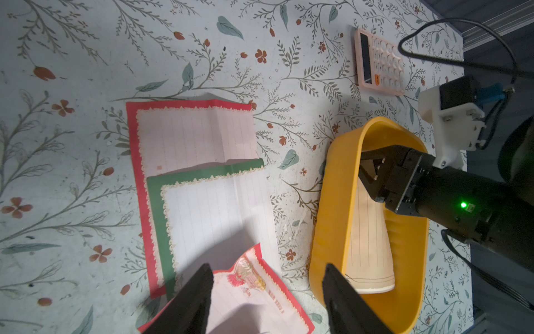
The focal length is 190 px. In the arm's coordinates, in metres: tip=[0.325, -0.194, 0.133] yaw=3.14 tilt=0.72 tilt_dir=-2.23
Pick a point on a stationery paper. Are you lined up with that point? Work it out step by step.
Stationery paper: at (213, 208)
Going straight down, the gripper lands at: (216, 227)
Offset right in the picture: about -0.002 m
Offset up in the picture: about 0.018 m
Picture right, in the arm's axes = (cos(yaw), sin(yaw)) = (cos(3.14), sin(3.14)) = (-1.000, 0.002)
Picture up, in the arm's axes = (-sin(yaw), cos(yaw)) = (-0.002, -1.000)
Move = offset right * picture right + offset up * picture up = -0.002 * (-1.000, 0.002) + 0.018 * (-0.002, -1.000) = (0.002, -0.018) m
New position = tip + move = (0.325, -0.194) + (0.002, -0.018) = (0.327, -0.212) m
Length of the move = sqrt(0.002^2 + (-0.018)^2) = 0.018 m
Lined up (within 0.02 m)? 0.018 < 0.02, so yes
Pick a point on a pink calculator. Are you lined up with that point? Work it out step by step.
Pink calculator: at (378, 66)
Going straight down, the gripper lands at: (216, 227)
Offset right in the picture: about 0.256 m
Offset up in the picture: about 0.221 m
Picture right, in the arm's axes = (cos(yaw), sin(yaw)) = (cos(3.14), sin(3.14)) = (-1.000, 0.002)
Picture up, in the arm's axes = (-sin(yaw), cos(yaw)) = (-0.002, -1.000)
Move = offset right * picture right + offset up * picture up = 0.256 * (-1.000, 0.002) + 0.221 * (-0.002, -1.000) = (-0.256, -0.220) m
New position = tip + move = (0.325, -0.194) + (-0.256, -0.220) = (0.069, -0.414) m
Length of the move = sqrt((-0.256)^2 + (-0.220)^2) = 0.338 m
Lined up (within 0.02 m)? 0.338 >= 0.02, so no
